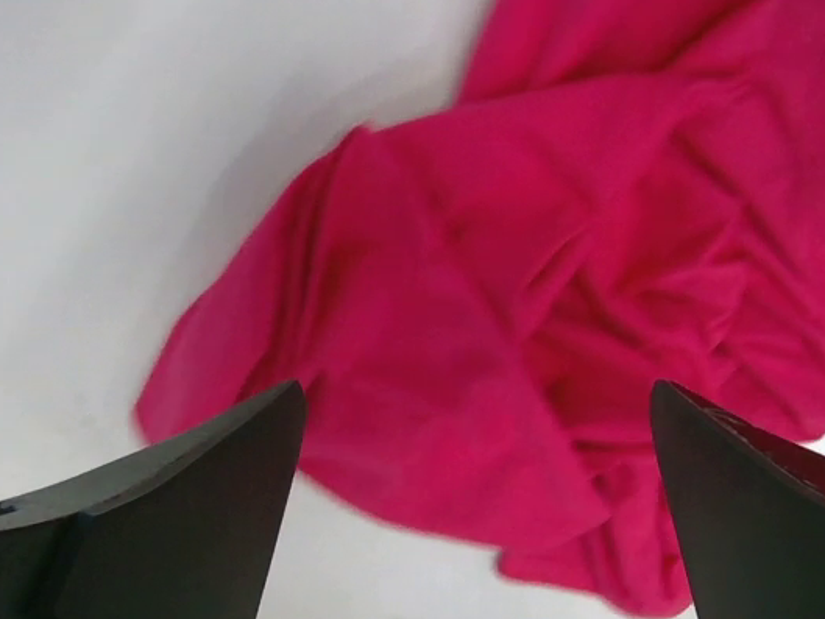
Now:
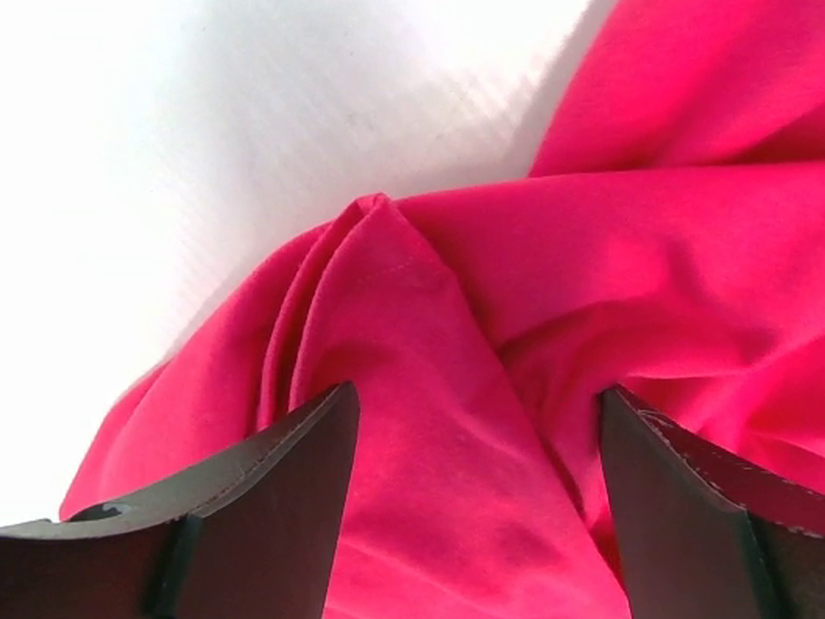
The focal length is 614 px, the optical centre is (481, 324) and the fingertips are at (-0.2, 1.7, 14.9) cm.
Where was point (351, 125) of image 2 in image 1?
[342, 96]
